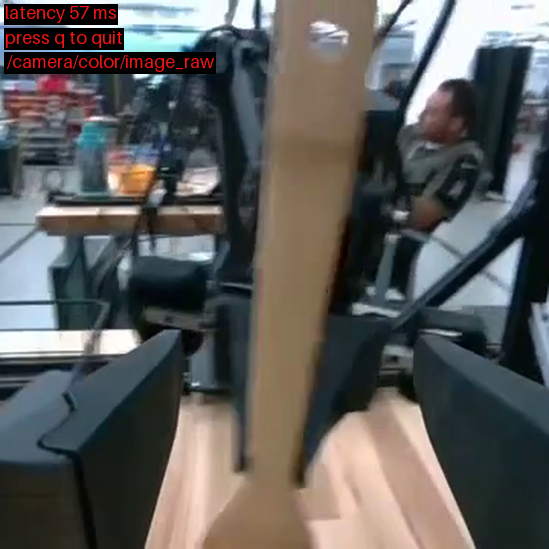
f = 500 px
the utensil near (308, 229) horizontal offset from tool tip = 5 mm right.
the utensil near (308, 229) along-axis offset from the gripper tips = 48 mm.
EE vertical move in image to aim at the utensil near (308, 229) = Up.
